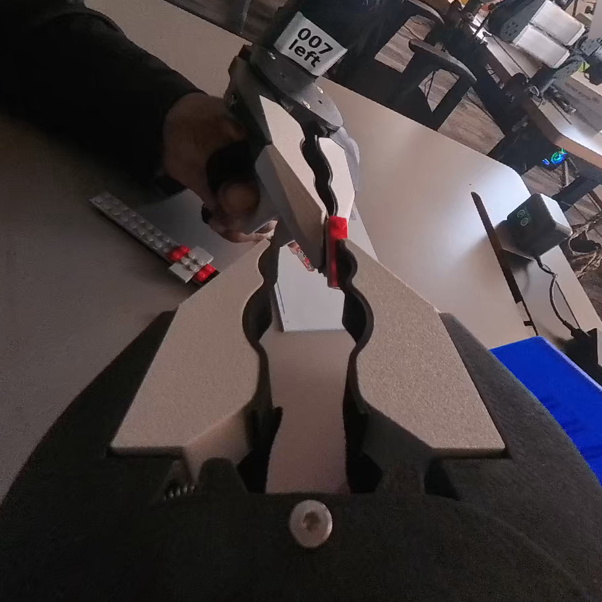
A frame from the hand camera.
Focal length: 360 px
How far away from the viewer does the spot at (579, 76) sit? 135.3 centimeters
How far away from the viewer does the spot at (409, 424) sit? 7.0 centimeters
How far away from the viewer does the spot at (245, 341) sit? 8.7 centimeters
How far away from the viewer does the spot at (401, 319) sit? 9.3 centimeters
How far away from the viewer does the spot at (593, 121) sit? 125.0 centimeters
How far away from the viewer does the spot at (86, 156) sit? 29.6 centimeters
